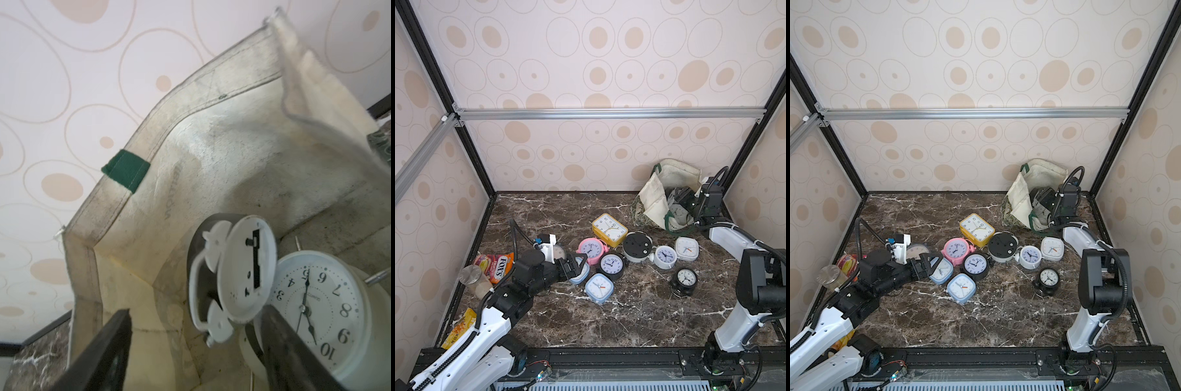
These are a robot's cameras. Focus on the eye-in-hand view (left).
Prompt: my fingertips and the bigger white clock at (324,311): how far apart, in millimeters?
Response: 140

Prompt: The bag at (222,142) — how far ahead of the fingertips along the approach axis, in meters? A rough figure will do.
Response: 0.18

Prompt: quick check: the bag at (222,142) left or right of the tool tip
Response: right

